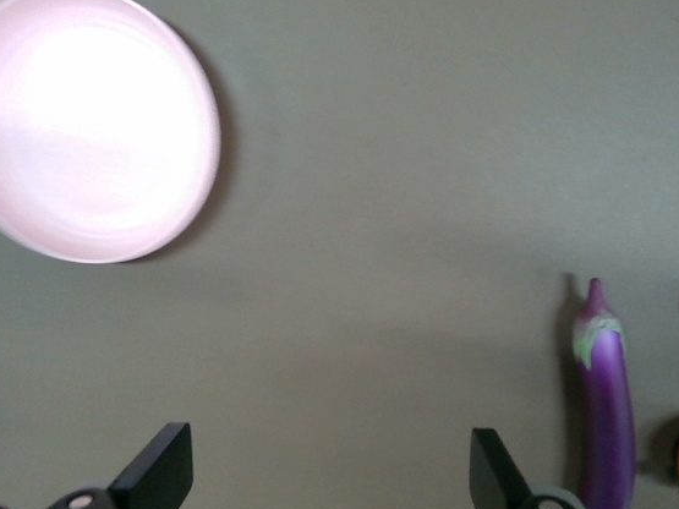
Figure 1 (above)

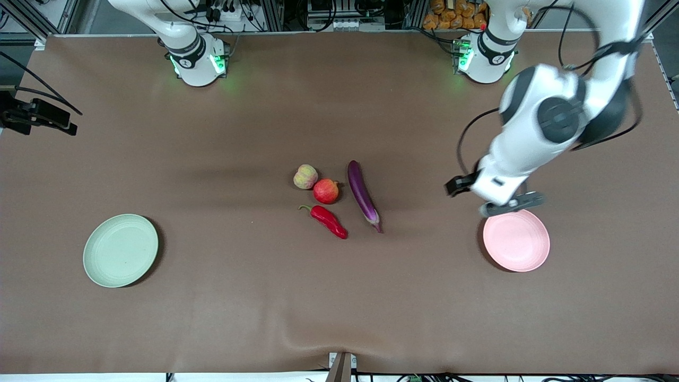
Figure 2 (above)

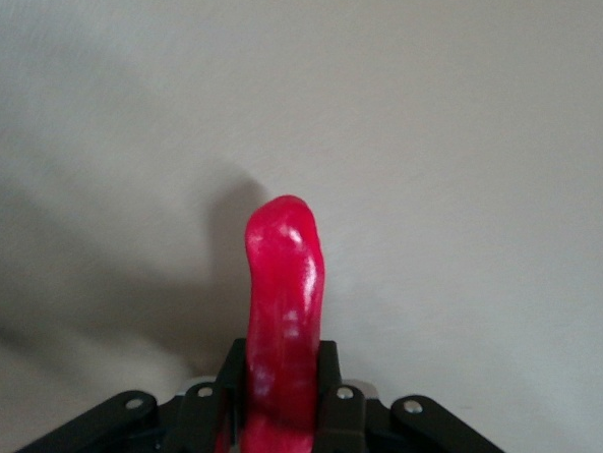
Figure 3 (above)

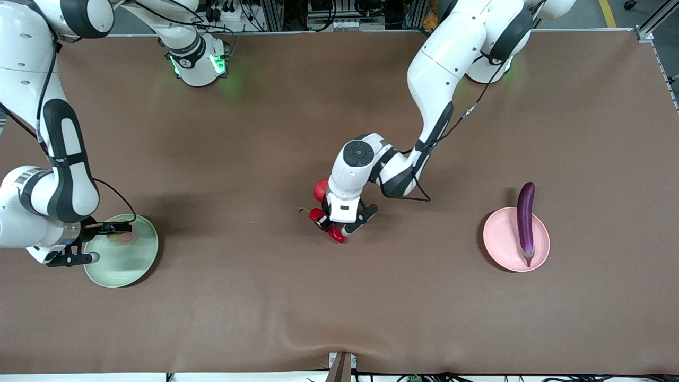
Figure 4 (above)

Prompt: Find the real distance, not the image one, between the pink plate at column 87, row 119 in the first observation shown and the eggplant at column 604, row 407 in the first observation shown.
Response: 46.5 cm.

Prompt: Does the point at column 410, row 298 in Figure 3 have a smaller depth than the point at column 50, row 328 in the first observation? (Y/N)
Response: Y.

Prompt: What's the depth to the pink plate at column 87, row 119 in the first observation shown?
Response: 37.2 cm.

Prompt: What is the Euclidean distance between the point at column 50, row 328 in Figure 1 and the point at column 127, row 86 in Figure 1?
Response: 21.2 cm.

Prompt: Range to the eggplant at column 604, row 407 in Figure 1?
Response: 36.9 cm.

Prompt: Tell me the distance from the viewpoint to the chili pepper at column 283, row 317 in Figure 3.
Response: 12.6 cm.

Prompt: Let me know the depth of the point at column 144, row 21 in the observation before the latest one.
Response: 14.3 cm.

